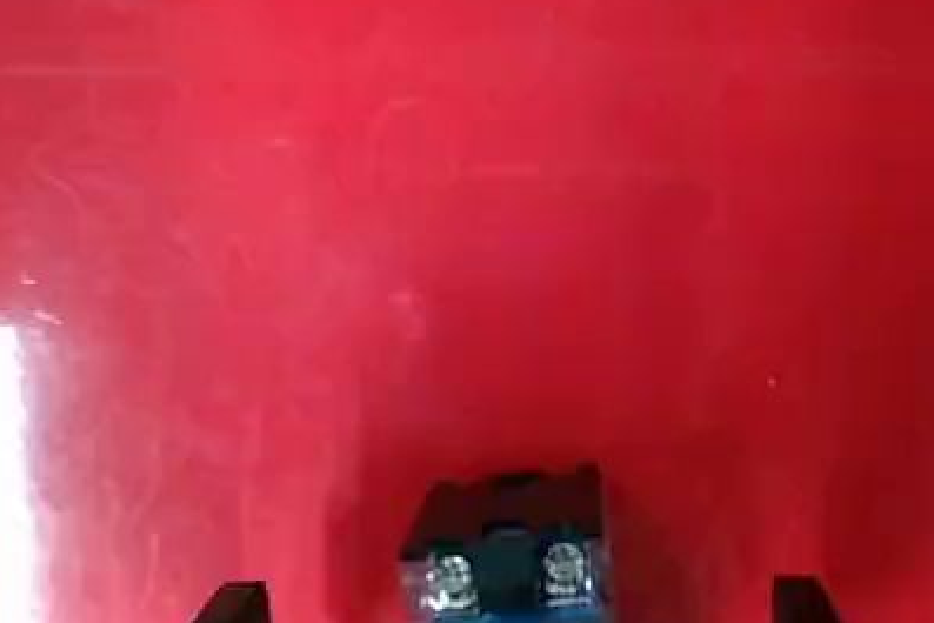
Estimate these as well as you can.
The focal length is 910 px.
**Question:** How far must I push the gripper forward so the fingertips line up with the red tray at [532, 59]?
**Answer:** 1.1 centimeters.

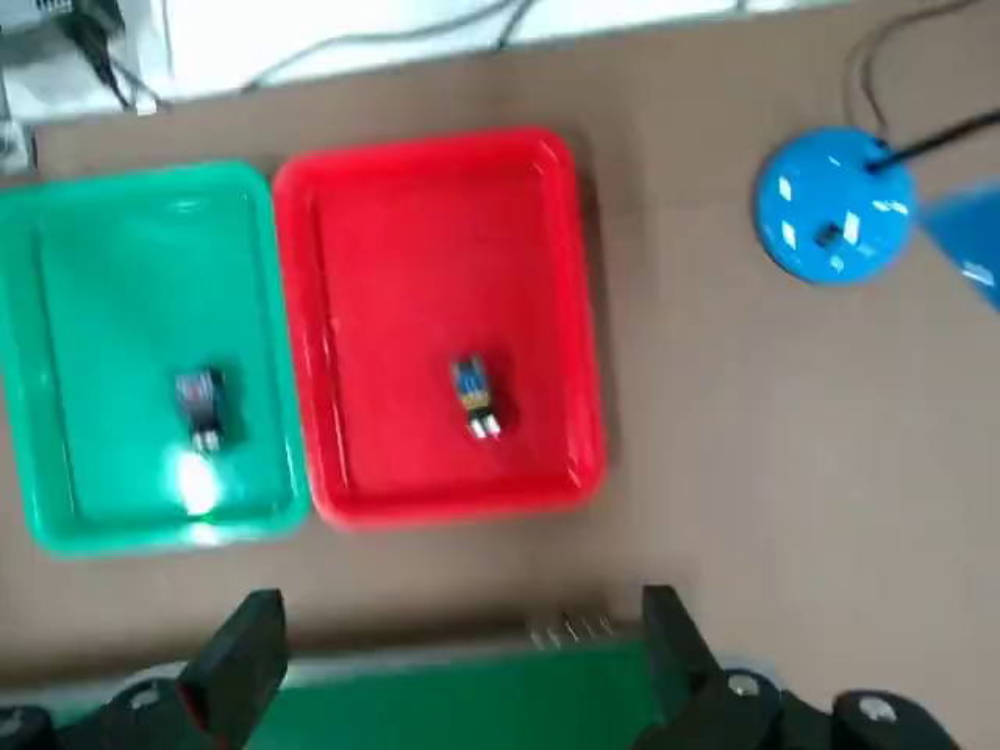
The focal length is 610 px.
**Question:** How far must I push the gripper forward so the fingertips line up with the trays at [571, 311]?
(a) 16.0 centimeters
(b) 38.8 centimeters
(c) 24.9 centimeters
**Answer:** (b) 38.8 centimeters

